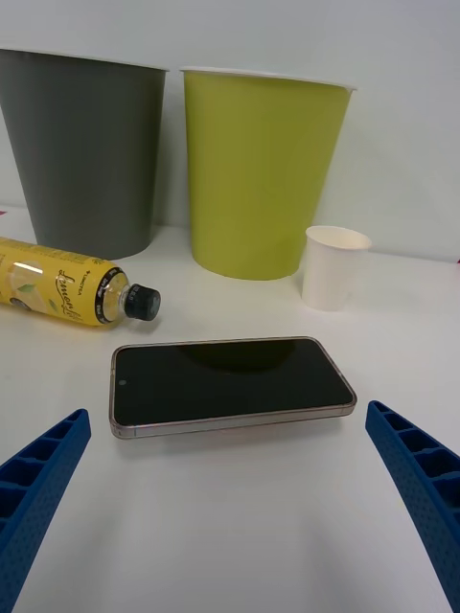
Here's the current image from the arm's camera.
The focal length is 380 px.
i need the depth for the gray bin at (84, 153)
16.5 in
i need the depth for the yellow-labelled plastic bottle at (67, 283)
12.9 in
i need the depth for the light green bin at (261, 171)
16.3 in
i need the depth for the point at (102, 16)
20.0 in
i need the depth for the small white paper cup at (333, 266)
15.8 in
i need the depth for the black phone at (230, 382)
10.1 in
